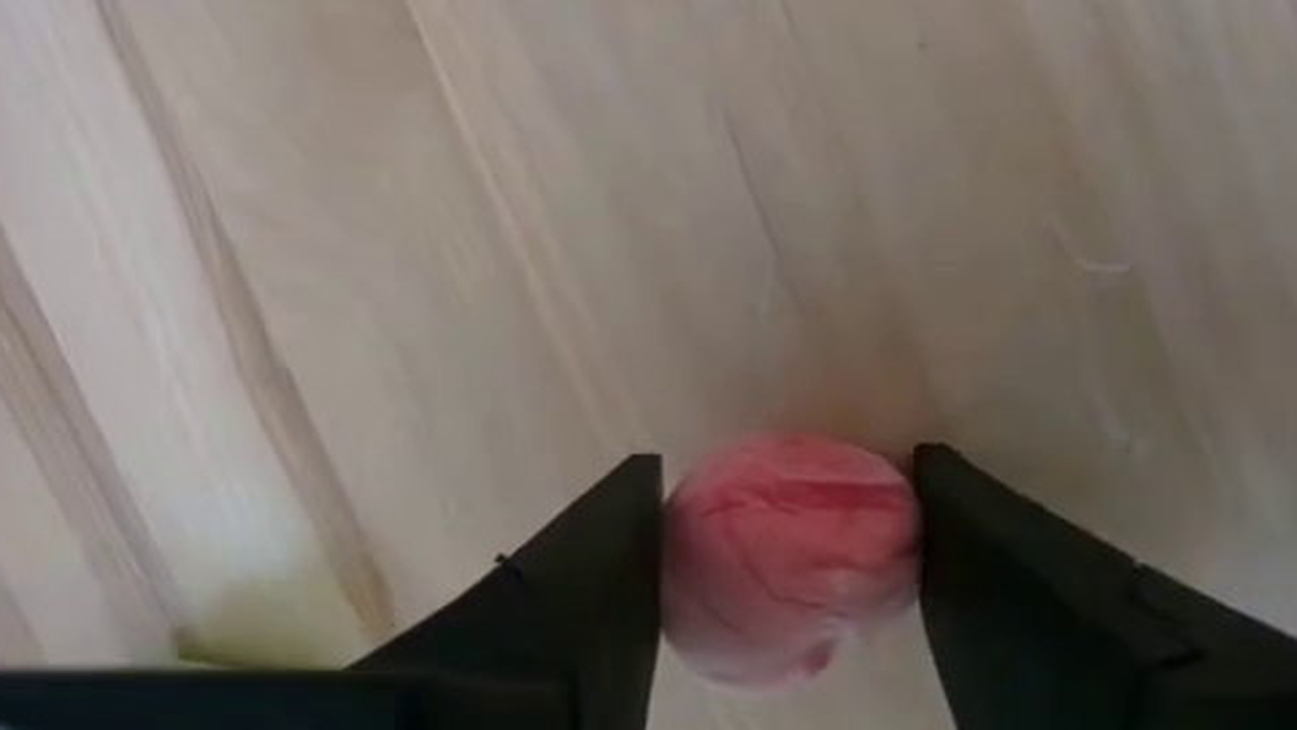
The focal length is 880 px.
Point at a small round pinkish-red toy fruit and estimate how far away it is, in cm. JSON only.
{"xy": [793, 555], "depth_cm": 8.7}
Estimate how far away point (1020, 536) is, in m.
0.08
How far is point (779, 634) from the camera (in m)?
0.09
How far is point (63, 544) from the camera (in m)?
0.15
